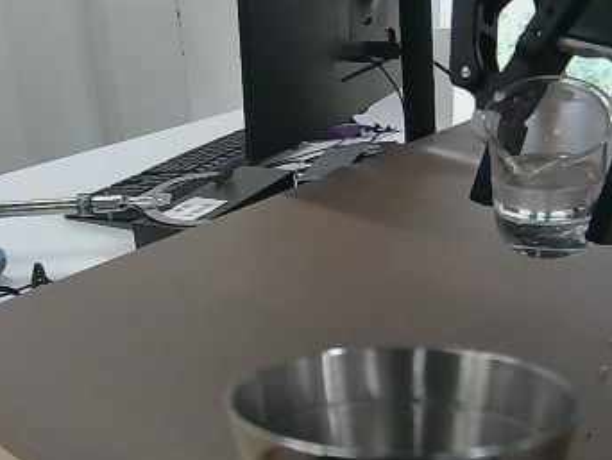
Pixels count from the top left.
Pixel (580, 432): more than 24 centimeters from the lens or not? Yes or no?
yes
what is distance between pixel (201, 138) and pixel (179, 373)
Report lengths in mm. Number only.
1052
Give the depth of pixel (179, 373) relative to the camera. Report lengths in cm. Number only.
54.1
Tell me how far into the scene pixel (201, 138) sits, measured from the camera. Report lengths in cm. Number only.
155.3
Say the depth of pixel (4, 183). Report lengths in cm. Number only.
133.4
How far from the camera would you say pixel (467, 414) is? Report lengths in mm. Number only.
181
